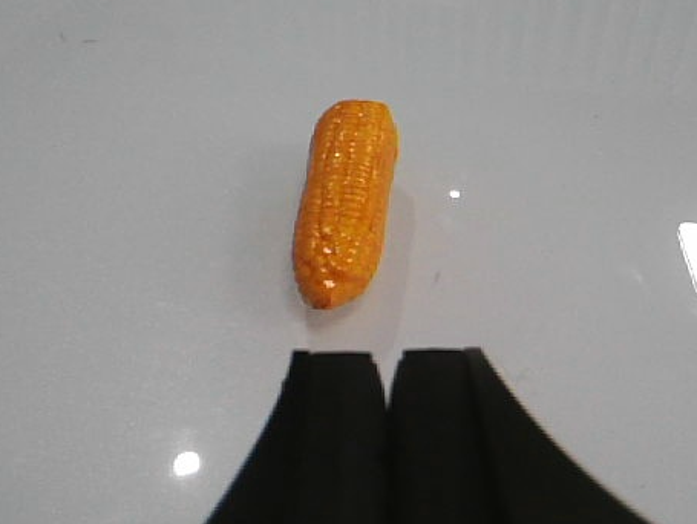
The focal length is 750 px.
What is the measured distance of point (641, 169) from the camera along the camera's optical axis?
0.42 m

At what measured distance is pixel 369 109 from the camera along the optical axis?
1.247 feet

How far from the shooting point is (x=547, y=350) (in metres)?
0.32

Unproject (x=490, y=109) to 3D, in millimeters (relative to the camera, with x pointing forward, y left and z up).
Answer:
(469, -90, 96)

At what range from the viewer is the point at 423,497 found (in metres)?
0.09

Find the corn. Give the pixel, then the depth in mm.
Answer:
(345,201), 329 mm

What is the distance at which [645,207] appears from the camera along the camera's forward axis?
15.49 inches

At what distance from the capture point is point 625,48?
21.30 inches

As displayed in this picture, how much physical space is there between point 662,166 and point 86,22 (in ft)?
1.36

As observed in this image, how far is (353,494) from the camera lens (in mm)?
85

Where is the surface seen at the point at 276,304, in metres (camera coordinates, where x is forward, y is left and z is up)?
(0.336, 0.032, -0.018)

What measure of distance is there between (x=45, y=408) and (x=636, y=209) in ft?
0.96

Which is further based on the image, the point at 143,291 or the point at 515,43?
the point at 515,43

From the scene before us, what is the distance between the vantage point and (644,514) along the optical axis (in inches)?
10.29

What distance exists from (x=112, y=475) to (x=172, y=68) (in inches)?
12.15

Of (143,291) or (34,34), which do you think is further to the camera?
(34,34)

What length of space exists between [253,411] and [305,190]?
4.13 inches

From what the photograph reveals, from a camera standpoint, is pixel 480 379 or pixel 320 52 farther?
pixel 320 52
